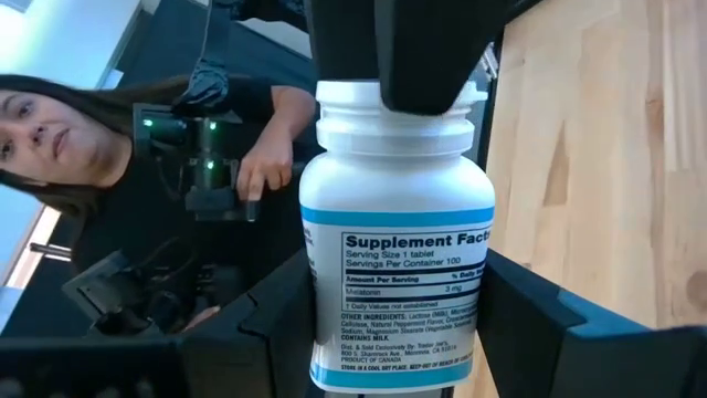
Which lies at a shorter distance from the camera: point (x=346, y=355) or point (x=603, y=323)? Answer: Between point (x=346, y=355) and point (x=603, y=323), the lens is nearest to point (x=603, y=323).
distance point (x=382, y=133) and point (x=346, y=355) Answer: Between point (x=382, y=133) and point (x=346, y=355), the distance is 5.3 cm.
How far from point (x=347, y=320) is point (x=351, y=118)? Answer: Taking depth into account, point (x=351, y=118) and point (x=347, y=320) are 4.7 cm apart.
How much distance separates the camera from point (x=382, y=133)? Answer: From where the picture was taken, point (x=382, y=133) is about 7.9 cm away.
